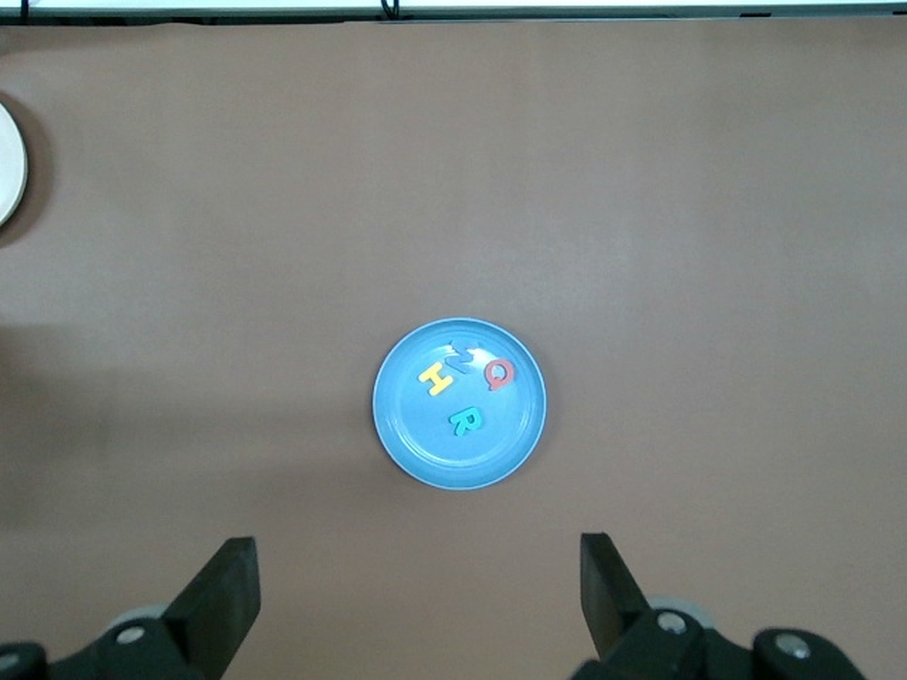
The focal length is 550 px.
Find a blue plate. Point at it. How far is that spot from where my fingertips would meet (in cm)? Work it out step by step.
Where the fingertips would meet: at (420, 541), depth: about 16.4 cm
Blue plate: at (413, 446), depth: about 64.2 cm
Ahead = object depth - fingertip depth = 64.2 - 16.4 = 47.8 cm
Right of the fingertips: about -4.0 cm
Down from the fingertips: about 6.3 cm
Distance = sqrt(ahead^2 + right^2 + down^2) = sqrt(47.8^2 + (-4.0)^2 + 6.3^2) = 48.4 cm
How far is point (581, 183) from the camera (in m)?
0.646
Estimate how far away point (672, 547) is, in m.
0.653
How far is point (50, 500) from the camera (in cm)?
65.2
